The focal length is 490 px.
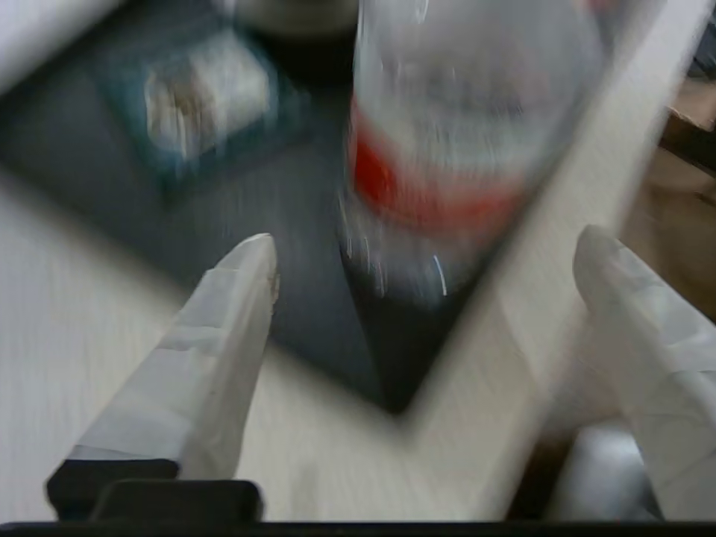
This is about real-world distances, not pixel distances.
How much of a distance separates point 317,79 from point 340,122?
0.032m

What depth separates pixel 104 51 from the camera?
27.4 cm

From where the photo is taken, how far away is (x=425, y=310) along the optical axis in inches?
9.22

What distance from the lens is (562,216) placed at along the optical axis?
10.41 inches

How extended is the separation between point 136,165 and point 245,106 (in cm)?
6.4

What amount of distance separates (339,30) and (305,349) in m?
0.189

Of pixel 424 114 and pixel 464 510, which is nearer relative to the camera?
pixel 424 114

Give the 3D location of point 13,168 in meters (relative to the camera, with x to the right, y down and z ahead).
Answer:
(-0.170, -0.049, 0.246)

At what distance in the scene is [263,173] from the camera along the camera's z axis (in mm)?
256

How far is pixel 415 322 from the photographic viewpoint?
0.758ft

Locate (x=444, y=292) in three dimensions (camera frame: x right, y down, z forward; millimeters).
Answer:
(43, 12, 239)

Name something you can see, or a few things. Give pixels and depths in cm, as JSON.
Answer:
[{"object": "bottle", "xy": [456, 127], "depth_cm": 12.3}]

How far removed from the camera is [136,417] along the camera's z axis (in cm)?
8.5

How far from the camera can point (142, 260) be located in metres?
0.231

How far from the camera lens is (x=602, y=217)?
0.269 m

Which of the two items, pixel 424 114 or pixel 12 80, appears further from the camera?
pixel 12 80

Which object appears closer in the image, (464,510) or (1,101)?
(464,510)

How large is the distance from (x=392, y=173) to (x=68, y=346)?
0.549ft
